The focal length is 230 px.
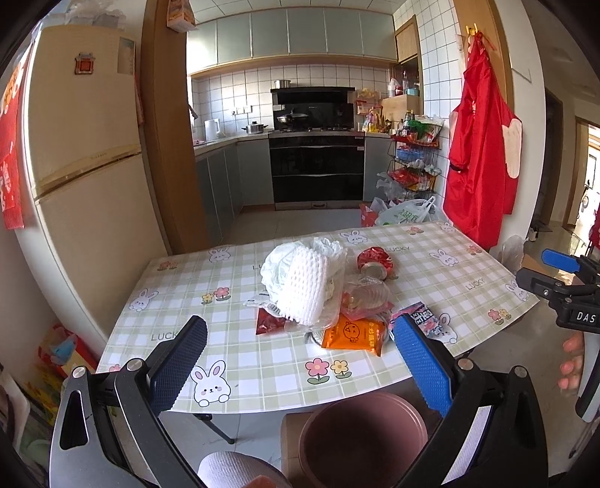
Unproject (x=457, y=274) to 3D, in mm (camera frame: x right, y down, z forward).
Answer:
(479, 77, 571)

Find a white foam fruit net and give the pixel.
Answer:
(306, 285)

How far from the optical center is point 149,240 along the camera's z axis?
759 mm

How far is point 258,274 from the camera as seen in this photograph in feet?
2.110

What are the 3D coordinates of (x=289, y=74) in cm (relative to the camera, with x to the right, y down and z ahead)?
(-10.5, -202.8, 210.7)

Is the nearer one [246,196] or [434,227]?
[434,227]

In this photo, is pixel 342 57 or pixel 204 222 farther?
pixel 342 57

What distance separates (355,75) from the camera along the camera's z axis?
6.824 ft

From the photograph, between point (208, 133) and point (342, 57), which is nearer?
point (342, 57)

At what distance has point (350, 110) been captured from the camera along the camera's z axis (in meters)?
2.226

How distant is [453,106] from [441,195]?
70.7cm

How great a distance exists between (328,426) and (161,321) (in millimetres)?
487

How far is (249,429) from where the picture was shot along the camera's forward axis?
64.0cm

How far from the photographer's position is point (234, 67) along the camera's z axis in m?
1.892

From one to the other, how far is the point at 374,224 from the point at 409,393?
1261 mm

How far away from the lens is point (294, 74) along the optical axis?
6.921 ft

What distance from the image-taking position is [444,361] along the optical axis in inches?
2.75

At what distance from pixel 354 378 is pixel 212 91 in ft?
9.992
